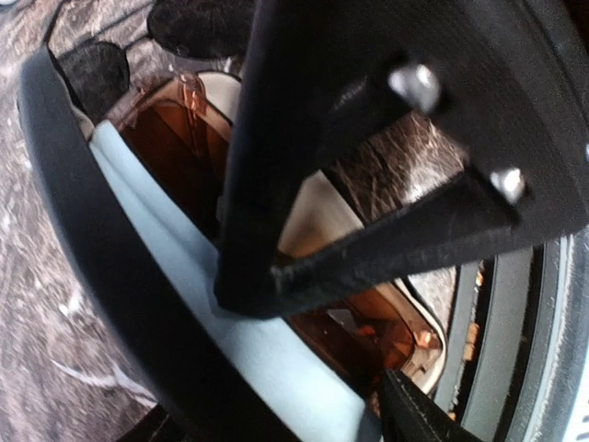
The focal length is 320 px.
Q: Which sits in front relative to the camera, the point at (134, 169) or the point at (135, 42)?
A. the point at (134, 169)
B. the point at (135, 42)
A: A. the point at (134, 169)
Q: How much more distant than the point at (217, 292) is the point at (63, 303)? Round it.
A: 6 centimeters.
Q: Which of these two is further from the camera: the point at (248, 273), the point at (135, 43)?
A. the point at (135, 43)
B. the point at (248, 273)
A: A. the point at (135, 43)
